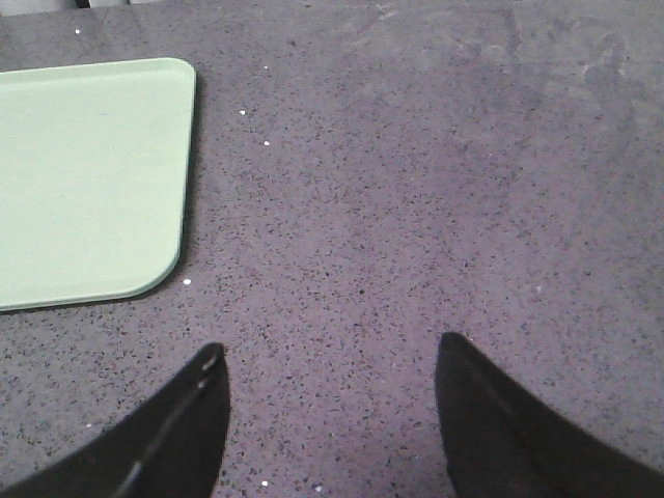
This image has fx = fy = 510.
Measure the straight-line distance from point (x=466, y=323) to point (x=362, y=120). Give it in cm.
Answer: Around 20.5 cm.
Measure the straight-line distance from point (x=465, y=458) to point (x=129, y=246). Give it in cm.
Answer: Around 31.8 cm.
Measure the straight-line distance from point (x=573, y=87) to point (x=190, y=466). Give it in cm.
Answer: Around 47.5 cm.
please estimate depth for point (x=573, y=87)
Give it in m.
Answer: The depth is 0.457 m.
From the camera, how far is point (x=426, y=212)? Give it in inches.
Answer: About 14.8 in from the camera.
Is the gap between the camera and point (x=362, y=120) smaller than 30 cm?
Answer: No.
